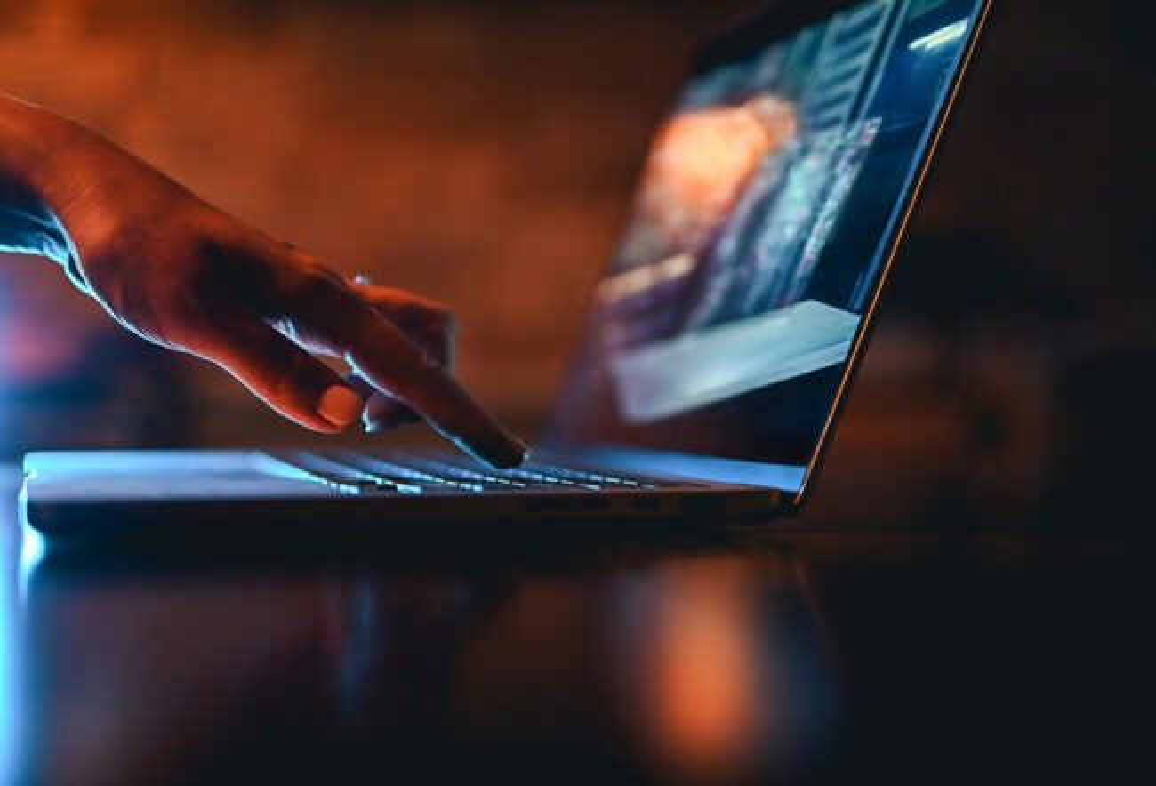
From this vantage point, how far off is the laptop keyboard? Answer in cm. approximately 55 cm
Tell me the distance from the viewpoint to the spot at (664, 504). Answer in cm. approximately 46 cm
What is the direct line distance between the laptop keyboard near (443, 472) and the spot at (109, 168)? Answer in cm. approximately 14 cm
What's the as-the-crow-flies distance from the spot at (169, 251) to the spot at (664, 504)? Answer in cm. approximately 15 cm
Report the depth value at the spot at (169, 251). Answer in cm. approximately 47 cm
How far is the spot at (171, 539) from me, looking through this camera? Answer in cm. approximately 44 cm
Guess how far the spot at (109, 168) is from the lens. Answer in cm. approximately 50 cm
